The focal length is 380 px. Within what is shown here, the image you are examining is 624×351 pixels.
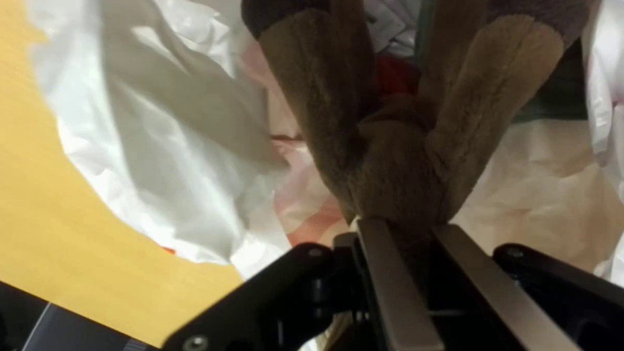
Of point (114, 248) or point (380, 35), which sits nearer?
point (380, 35)

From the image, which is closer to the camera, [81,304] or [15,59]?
[15,59]

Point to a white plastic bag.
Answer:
(138, 140)

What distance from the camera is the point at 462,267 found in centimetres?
10.7

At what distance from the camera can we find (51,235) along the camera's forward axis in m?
0.508

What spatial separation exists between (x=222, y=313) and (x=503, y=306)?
66mm

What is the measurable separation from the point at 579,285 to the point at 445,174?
51mm

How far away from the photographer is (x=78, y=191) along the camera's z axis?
43.0 cm

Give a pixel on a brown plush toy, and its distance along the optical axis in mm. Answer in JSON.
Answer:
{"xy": [393, 183], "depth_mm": 134}

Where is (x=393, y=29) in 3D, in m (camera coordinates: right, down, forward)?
(0.050, -0.090, 0.232)

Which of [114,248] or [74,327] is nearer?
[114,248]

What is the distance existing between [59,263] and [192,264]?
0.764 feet

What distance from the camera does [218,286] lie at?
19.38 inches

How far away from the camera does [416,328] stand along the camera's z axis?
78mm

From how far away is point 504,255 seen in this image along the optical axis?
12.1 cm

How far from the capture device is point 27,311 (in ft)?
12.594

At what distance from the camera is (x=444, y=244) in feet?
0.413

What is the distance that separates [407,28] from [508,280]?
0.179 meters

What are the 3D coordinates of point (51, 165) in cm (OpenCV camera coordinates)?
(-27.9, -1.1, 41.2)
